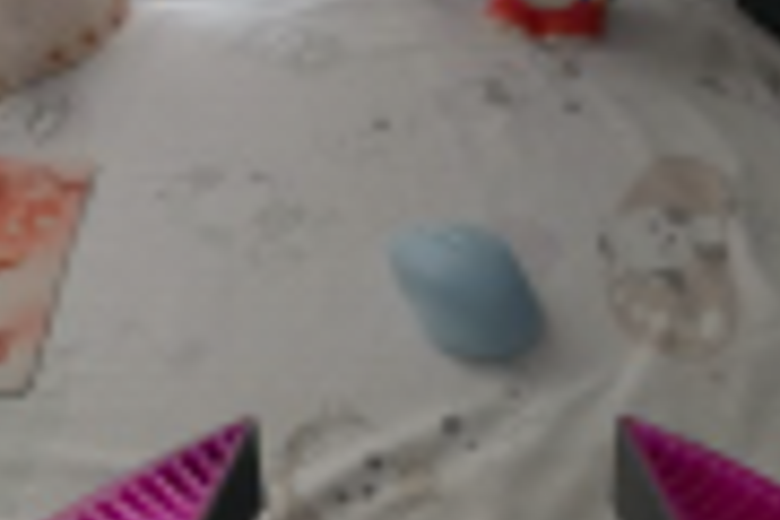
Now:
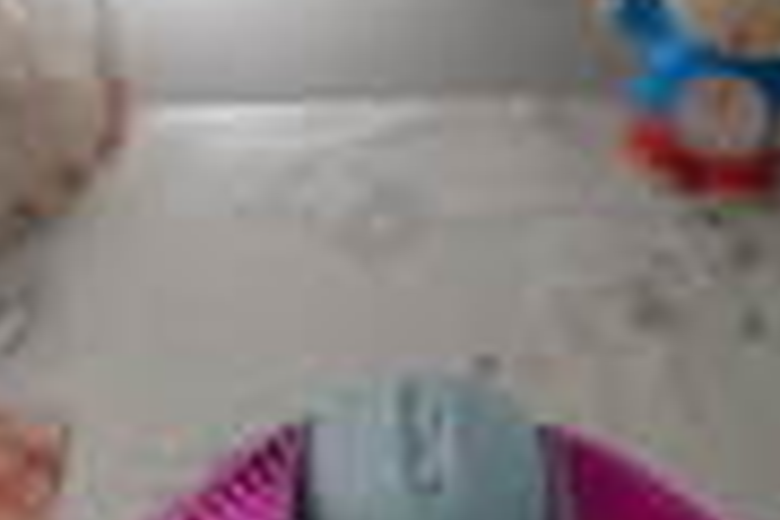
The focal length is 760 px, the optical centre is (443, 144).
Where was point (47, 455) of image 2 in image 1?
[79, 184]
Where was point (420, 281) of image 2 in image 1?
[339, 83]
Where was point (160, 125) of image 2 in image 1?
[151, 10]
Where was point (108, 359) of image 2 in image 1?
[123, 132]
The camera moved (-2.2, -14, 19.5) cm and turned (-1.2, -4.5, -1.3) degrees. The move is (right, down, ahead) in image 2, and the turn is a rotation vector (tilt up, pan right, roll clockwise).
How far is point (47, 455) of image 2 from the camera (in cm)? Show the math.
Same point in image 1: (79, 184)
Lens distortion: too large to triangulate
Depth ≈ 30.9 cm
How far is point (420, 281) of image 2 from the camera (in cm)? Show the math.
Same point in image 1: (339, 83)
Lens distortion: small
Corrected for the turn = (339, 83) rotated by (1.2, 4.5, 1.3) degrees = (401, 66)
Shift in y = 66 - 281 = -215 px
Pixels from centre = 66 - 144 = -78 px
Depth = (focal length × move down - pixels from centre × move ahead) / shift = (760 × (-14) - (-78) × 19.5) / (-215) = (-10640 - (-1521)) / (-215) = -9119 / (-215) = 42.4 cm
